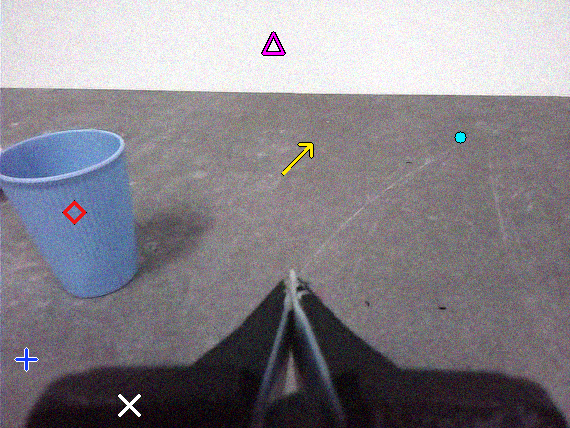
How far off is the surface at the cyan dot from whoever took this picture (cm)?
54.0 centimeters
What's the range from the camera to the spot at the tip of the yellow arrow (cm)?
53.6 centimeters
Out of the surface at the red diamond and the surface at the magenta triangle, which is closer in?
the surface at the red diamond
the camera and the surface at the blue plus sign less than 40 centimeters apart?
yes
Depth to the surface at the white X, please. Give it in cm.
5.2 centimeters
